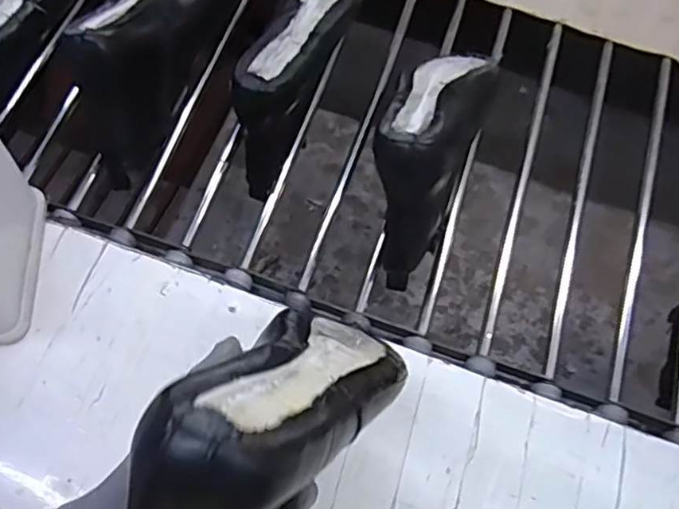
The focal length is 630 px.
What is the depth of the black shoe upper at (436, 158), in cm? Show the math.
Endpoints: (485, 57), (387, 289)
Physical size ≈ 23.1 cm
Apparent size = √((485 - 387)² + (289 - 57)²) = 252 px
Distance from the camera = focal length · physical size / apparent size = 630 · 23.1 / 252 = 57.8 cm
